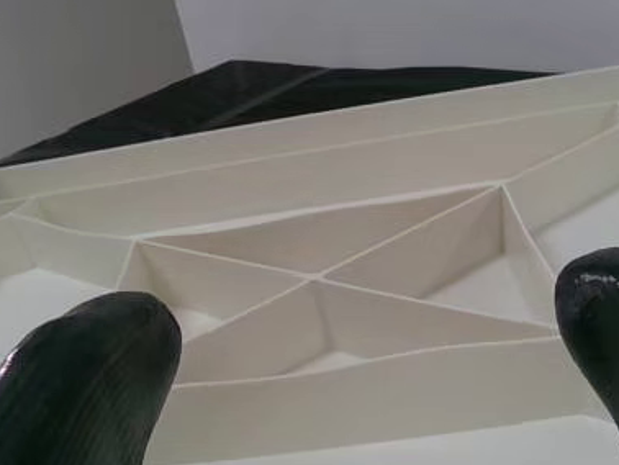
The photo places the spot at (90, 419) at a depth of 70 millimeters.
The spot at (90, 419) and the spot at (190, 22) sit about 790 millimeters from each other.
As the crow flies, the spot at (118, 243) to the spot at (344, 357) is 136 millimeters.
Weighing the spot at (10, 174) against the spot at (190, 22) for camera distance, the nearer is the spot at (10, 174).
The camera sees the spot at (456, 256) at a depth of 278 millimeters.
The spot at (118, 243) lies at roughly 323 millimeters from the camera.
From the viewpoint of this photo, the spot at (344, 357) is 249 millimeters away.
